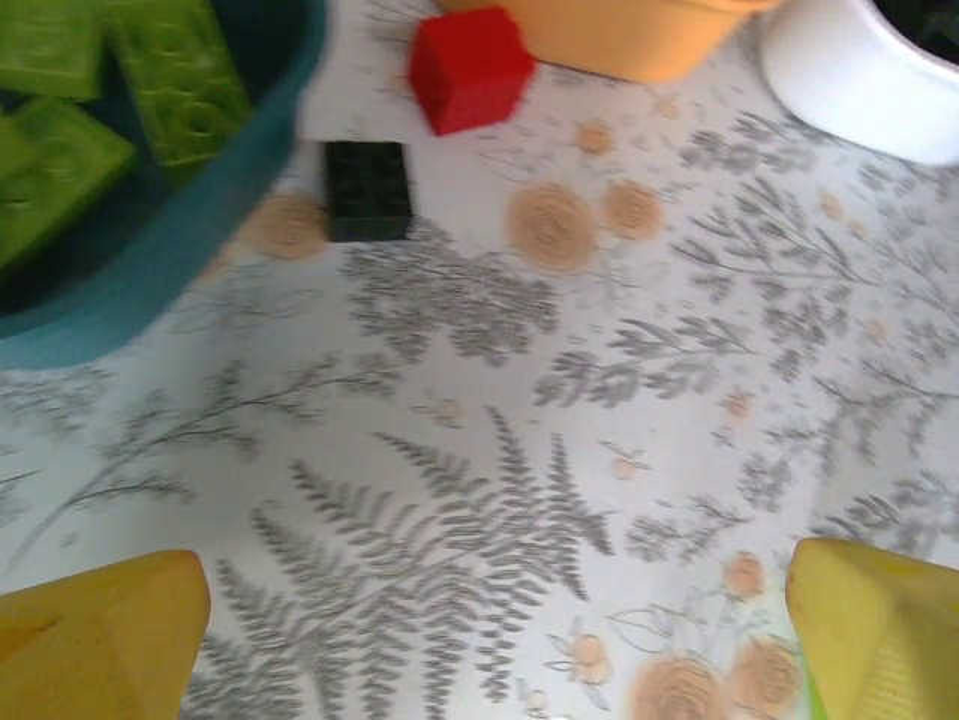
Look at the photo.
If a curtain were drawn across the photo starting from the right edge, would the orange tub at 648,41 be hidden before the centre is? Yes.
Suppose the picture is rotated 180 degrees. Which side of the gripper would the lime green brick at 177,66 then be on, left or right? Right.
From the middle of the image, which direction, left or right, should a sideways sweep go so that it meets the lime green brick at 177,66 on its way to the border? Left.
